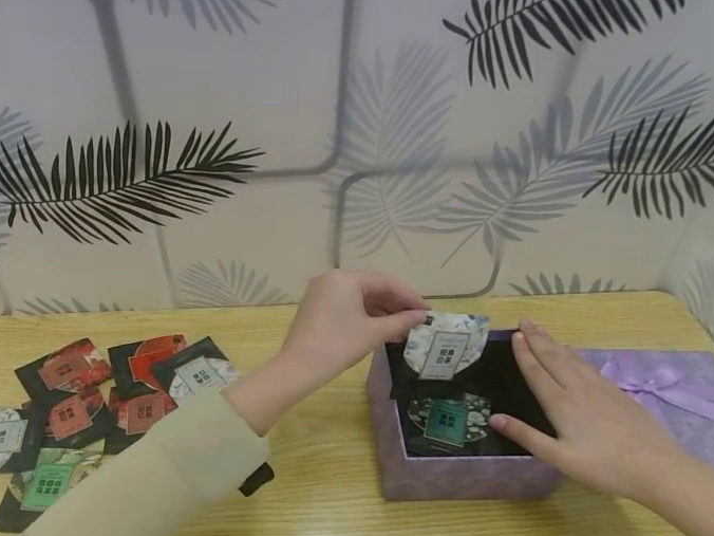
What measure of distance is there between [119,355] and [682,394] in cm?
57.8

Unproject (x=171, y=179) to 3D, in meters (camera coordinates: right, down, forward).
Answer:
(-0.185, -0.099, 0.535)

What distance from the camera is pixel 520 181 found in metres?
0.61

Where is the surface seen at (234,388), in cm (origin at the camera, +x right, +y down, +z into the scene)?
(-8.2, 9.0, 35.5)

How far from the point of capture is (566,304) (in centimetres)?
71.3

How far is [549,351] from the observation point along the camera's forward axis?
516 mm

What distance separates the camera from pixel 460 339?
0.47 m

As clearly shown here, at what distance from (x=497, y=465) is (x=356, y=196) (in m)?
0.31

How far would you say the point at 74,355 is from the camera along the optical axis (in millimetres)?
568

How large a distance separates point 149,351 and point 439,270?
35.3 cm

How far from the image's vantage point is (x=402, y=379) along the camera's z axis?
470 mm

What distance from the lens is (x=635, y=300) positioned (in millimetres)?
730

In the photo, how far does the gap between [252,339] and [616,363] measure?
37.9 cm

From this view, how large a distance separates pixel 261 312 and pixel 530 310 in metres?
0.33

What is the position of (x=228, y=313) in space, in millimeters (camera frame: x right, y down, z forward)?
(-156, 60, 653)

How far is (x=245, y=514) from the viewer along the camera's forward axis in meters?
0.47

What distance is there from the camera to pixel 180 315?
64.0cm

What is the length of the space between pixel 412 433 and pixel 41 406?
0.38 meters
